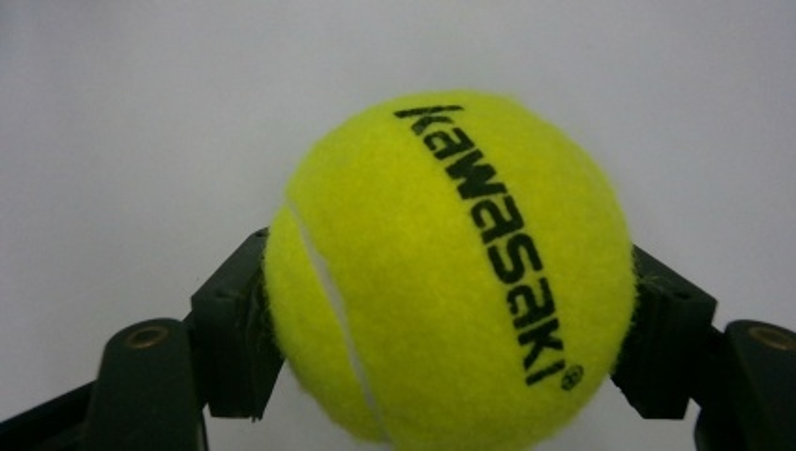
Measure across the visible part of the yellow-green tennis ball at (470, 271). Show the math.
True span: about 5.8 cm
Edges: (265, 271), (631, 271)
Span in pixels = 631 - 265 = 366 px
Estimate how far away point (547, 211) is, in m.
0.056
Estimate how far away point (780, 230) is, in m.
0.154
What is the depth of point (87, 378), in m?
0.139
